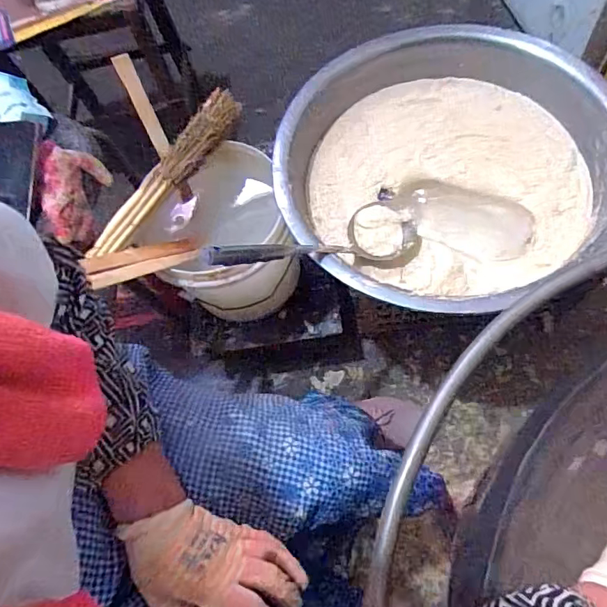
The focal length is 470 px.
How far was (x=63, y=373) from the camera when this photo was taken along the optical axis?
0.28 meters

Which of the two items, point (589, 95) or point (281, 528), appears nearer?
point (281, 528)

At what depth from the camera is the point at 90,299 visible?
41.5 cm

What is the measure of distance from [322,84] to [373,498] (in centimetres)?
65.9

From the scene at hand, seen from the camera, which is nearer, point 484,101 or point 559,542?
point 559,542

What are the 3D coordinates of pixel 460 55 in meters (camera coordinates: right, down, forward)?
(0.290, -0.458, 0.839)

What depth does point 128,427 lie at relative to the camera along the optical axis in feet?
1.39

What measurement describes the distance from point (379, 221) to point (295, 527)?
45.4 cm

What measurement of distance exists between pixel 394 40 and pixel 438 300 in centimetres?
53.1

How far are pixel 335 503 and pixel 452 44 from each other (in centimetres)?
79.4

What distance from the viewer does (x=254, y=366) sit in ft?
3.40

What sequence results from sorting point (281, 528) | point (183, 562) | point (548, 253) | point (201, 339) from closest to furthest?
point (183, 562), point (281, 528), point (548, 253), point (201, 339)

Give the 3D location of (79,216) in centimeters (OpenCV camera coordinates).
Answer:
(-31.8, -12.5, 68.3)

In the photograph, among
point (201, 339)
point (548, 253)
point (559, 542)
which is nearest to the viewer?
point (559, 542)

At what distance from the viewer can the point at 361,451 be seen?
49.7 cm

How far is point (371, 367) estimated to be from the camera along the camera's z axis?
1.00 m

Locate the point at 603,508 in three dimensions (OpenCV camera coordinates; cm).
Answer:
(23.5, 16.0, 36.8)

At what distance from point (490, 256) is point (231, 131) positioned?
1.564ft

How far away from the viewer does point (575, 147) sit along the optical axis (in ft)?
2.48

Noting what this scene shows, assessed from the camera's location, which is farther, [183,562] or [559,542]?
[183,562]

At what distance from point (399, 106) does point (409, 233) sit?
10.99 inches

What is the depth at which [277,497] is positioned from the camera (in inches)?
18.74

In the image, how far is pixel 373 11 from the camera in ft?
4.95
